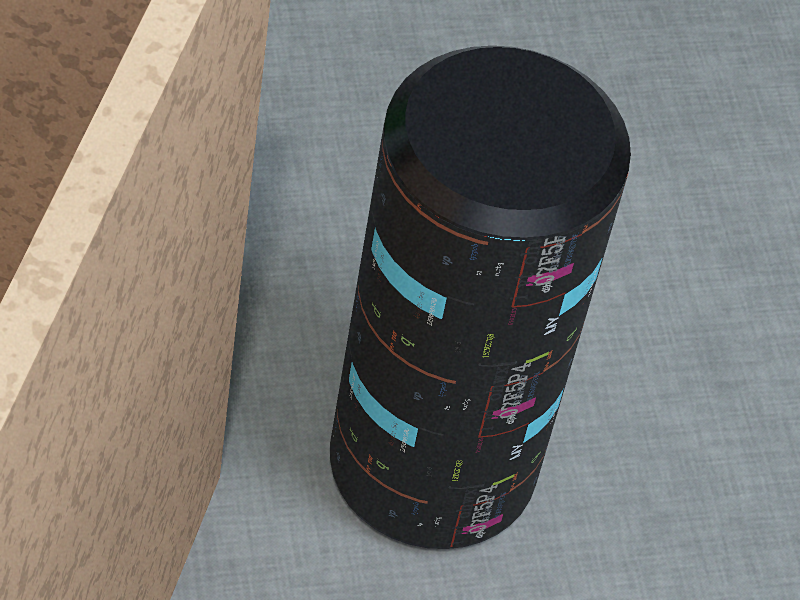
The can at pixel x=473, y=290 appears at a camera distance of 53.4 centimetres.
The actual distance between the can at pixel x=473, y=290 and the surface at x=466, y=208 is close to 2.3 centimetres.
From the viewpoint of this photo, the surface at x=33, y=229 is 55.6 centimetres away.
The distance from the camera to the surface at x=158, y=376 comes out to 49.3 centimetres.
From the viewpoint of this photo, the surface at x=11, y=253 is 56.5 centimetres away.
